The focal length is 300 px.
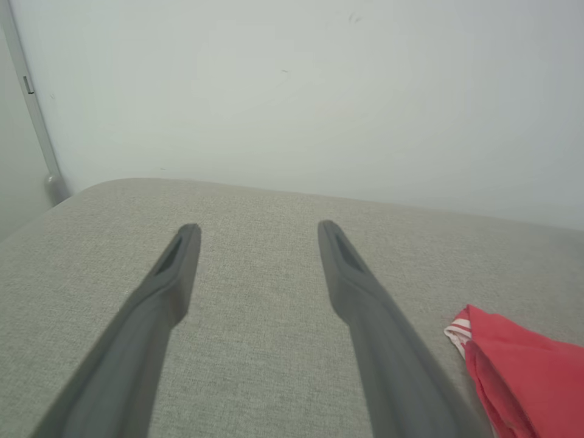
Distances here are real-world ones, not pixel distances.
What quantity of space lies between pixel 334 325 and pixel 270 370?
65 millimetres

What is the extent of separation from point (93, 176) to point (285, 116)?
0.507 meters

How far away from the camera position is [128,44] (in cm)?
54.4

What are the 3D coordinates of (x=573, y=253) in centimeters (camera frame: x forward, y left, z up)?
(39.0, -36.0, -4.4)

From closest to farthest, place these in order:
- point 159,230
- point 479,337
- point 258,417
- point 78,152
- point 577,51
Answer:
1. point 258,417
2. point 479,337
3. point 159,230
4. point 577,51
5. point 78,152

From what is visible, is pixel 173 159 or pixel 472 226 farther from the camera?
pixel 173 159

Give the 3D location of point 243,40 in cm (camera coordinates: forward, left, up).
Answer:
(52.5, 8.9, 32.5)

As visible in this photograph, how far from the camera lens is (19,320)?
0.747 feet

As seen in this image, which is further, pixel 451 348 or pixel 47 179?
pixel 47 179

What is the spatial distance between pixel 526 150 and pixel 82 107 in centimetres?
92.4

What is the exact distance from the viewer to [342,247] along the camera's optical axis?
0.092 meters

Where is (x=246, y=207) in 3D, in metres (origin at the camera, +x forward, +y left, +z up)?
(0.414, 0.064, 0.016)

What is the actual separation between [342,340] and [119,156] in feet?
2.195

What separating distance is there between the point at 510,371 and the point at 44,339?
0.347m

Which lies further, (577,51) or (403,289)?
(577,51)

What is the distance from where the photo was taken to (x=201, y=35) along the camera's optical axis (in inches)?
20.72

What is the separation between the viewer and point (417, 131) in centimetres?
58.4

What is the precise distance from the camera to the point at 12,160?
0.586 meters

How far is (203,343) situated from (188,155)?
0.518 metres

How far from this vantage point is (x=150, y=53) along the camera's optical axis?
54.9 centimetres

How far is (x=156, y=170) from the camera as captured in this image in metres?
0.686

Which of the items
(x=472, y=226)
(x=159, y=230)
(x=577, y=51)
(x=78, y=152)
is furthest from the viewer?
(x=78, y=152)

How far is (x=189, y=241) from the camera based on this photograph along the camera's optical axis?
9.1 centimetres
